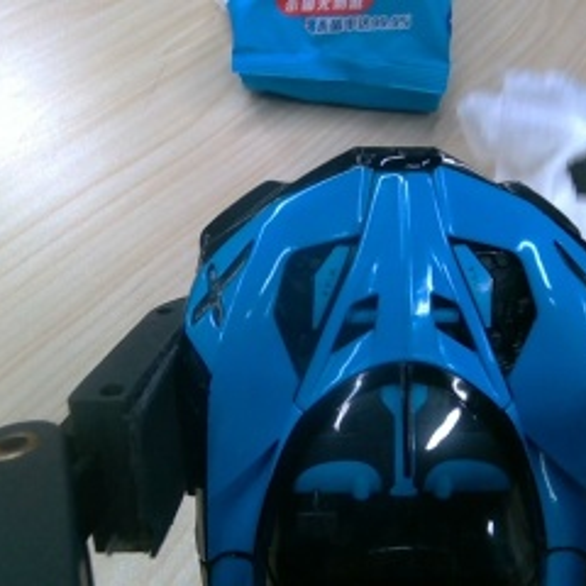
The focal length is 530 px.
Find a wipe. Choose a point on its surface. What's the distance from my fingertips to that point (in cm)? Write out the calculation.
Where the fingertips would meet: pixel (384, 328), depth ≈ 11.4 cm
Wipe: pixel (330, 52), depth ≈ 26.8 cm
Forward = object depth − fingertip depth = 26.8 − 11.4 = 15.4 cm
Right of the fingertips ≈ -1.4 cm
Down from the fingertips ≈ -13.0 cm
Straight-line distance = √(forward² + right² + down²) = √(15.4² + (-1.4)² + (-13.0)²) = 20.2 cm
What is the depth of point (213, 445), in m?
0.073
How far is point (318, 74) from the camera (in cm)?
27.2
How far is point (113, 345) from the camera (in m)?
0.209
